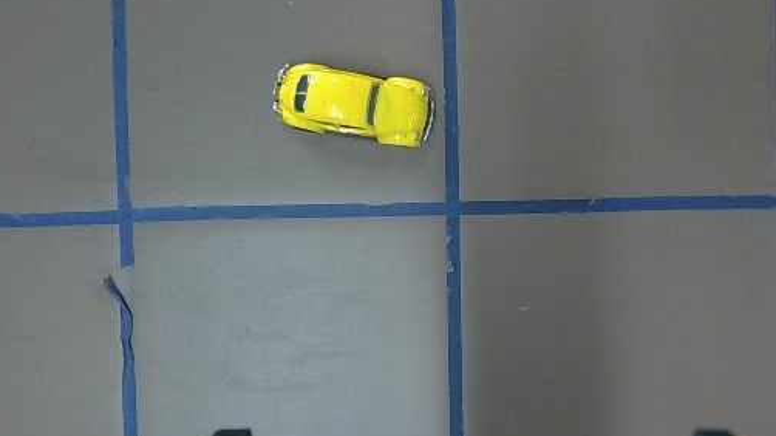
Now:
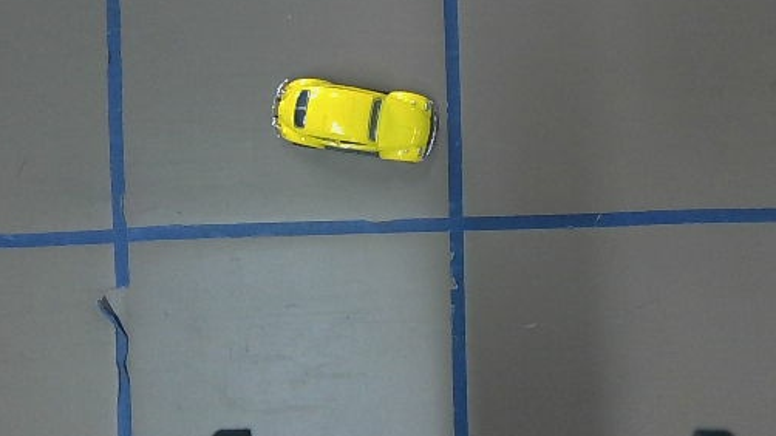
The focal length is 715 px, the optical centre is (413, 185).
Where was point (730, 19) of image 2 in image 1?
[723, 8]
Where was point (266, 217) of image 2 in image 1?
[267, 199]
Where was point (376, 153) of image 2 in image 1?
[374, 138]
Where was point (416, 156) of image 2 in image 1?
[414, 141]
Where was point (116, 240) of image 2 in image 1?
[121, 221]
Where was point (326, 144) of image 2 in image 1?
[326, 128]
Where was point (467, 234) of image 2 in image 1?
[463, 218]
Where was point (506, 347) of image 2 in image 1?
[500, 328]
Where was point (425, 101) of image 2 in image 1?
[423, 87]
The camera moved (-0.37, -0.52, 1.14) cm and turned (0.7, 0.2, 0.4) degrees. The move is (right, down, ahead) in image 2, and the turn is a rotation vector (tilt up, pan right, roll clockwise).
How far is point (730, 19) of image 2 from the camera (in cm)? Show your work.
In image 1: (723, 8)
Lens distortion: small
With the camera's turn undone = (723, 8) rotated by (-0.7, -0.2, -0.4) degrees = (718, 15)
Shift in x = 718 - 730 = -12 px
Pixels from centre = 718 - 413 = 305 px
Depth = (focal length × move right - pixels from centre × move ahead) / shift = (715 × (-0.37) - 305 × 1.14) / (-12) = (-264.55 - 347.7) / (-12) = -612.25 / (-12) = 51.0 cm
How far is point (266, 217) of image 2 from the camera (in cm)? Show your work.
In image 1: (267, 199)
Lens distortion: small
With the camera's turn undone = (267, 199) rotated by (-0.7, -0.2, -0.4) degrees = (264, 209)
Shift in y = 209 - 217 = -8 px, too small to triangulate
Depth by eye ≈ 51.3 cm
